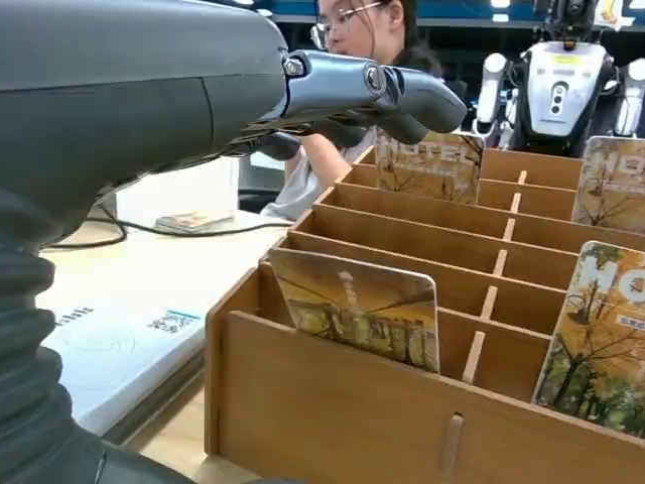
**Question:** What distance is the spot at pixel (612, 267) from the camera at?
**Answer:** 0.090 metres.

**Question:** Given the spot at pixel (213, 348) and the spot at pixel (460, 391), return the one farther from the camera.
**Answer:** It's the spot at pixel (213, 348).

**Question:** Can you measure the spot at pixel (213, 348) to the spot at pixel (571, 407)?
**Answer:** My estimate is 0.090 metres.

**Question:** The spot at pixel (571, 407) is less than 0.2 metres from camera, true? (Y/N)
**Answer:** Y

